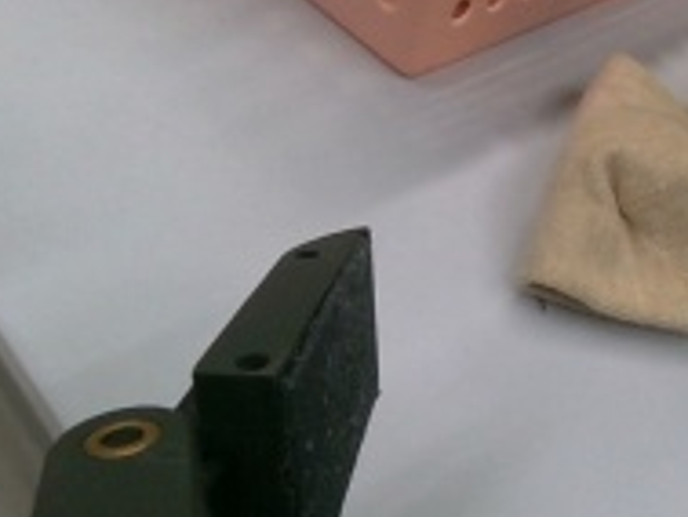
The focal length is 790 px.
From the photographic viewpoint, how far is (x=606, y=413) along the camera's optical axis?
0.16 m

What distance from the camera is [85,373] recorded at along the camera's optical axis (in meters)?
0.15

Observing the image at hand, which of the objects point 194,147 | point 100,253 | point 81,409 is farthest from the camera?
point 194,147

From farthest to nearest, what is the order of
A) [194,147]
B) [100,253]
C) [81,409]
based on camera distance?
[194,147] > [100,253] > [81,409]

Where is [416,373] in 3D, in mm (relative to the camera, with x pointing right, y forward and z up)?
(15, 161, -23)

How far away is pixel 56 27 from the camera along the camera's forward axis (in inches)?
8.40

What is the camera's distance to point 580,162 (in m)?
0.18

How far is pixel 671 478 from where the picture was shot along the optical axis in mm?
152

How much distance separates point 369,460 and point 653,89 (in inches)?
4.96

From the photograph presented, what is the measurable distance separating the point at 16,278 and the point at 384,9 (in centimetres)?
11.2

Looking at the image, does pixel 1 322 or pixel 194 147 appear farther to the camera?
pixel 194 147

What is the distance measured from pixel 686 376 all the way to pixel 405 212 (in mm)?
76

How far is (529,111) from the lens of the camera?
0.22m

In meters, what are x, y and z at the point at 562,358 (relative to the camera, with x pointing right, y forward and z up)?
(0.048, 0.168, -0.022)

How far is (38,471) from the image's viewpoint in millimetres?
137

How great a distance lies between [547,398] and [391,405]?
1.32 inches

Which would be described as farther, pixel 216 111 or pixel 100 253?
pixel 216 111

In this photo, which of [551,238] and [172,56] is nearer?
[551,238]

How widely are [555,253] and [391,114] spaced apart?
0.214 ft

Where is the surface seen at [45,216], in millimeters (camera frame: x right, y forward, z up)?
(-58, 175, 8)

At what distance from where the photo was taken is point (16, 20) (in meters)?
0.21

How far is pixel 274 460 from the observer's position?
0.196ft

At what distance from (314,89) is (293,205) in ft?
0.14
